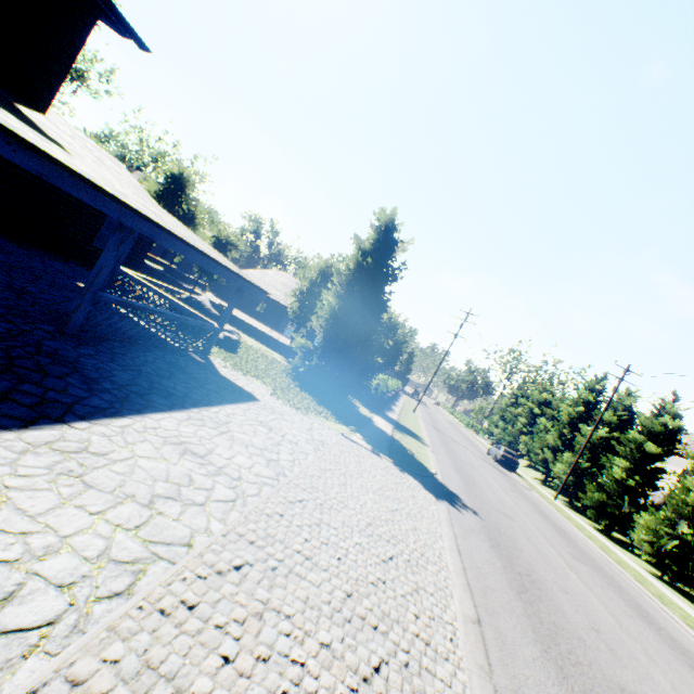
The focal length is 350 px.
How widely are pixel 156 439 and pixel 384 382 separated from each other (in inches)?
748

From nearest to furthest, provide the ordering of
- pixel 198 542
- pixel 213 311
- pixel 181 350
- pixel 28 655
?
pixel 28 655 → pixel 198 542 → pixel 181 350 → pixel 213 311

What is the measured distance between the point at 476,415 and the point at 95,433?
73.7 meters

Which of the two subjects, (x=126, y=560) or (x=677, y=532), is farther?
(x=677, y=532)

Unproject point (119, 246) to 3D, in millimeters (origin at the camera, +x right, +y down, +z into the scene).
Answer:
(-4718, -2083, 7207)

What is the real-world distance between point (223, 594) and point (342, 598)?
143 centimetres

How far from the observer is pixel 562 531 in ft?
52.9

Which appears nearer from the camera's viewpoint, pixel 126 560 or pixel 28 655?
pixel 28 655

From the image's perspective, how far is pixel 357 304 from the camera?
1659 centimetres

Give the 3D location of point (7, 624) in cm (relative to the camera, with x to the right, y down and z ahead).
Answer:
(-219, 179, 224)

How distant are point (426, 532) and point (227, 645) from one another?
537 centimetres

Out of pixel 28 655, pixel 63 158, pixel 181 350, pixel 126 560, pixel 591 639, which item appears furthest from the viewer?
pixel 181 350

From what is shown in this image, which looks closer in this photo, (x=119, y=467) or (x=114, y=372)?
(x=119, y=467)

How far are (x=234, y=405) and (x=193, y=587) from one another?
570 centimetres

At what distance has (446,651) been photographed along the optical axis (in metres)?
4.13

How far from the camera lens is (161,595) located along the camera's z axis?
9.70 feet

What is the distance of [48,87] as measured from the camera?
27.8 feet

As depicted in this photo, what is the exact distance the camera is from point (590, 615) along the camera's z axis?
7.83m

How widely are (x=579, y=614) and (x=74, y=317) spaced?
40.8ft

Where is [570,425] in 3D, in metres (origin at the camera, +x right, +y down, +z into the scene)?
(22.18, 7.79, 34.38)

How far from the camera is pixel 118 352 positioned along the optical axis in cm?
785

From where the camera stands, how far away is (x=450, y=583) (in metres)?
5.73

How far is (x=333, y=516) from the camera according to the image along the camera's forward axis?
5.80 m
